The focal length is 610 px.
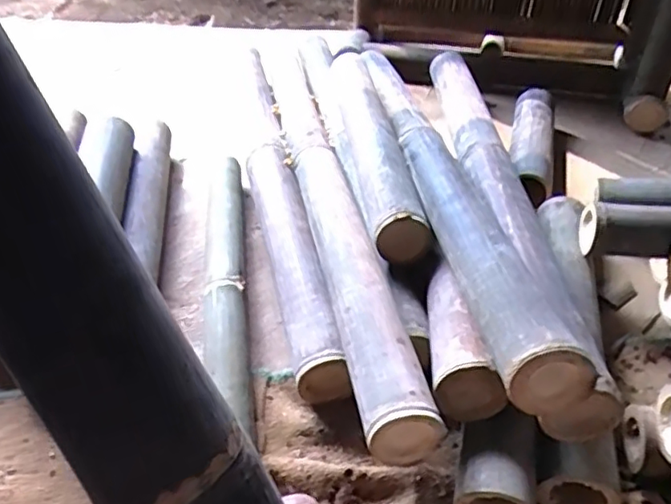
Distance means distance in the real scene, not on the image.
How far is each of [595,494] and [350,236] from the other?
38.5cm

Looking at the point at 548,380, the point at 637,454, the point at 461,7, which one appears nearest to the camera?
the point at 548,380

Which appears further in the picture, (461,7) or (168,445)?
(461,7)

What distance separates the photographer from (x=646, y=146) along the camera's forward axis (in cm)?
120.4

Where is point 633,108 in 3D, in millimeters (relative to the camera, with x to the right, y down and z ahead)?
(580, -279, 1225)

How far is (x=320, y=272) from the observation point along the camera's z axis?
2.641ft

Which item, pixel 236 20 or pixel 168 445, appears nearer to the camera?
pixel 168 445

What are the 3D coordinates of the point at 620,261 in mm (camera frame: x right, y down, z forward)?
(417, 14, 923)

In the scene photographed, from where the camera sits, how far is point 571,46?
145.5 cm

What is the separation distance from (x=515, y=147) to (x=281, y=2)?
1.58 meters

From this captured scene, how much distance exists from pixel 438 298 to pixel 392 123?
0.39 m

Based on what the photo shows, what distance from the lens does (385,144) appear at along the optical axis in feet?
2.96

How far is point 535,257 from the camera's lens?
71.8 cm

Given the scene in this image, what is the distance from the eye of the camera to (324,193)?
2.889 ft

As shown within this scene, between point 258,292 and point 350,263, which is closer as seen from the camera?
point 350,263

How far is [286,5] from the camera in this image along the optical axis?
2358 millimetres

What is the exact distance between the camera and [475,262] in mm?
650

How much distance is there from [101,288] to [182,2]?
220.2cm

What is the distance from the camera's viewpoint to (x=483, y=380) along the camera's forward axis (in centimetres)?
61.7

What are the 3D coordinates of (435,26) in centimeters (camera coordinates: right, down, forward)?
(23.9, -54.0, 148.1)

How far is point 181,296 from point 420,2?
97.1 cm

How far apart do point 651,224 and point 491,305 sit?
33.8 centimetres

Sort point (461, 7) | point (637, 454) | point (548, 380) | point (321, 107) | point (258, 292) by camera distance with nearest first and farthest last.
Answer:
point (548, 380)
point (637, 454)
point (258, 292)
point (321, 107)
point (461, 7)
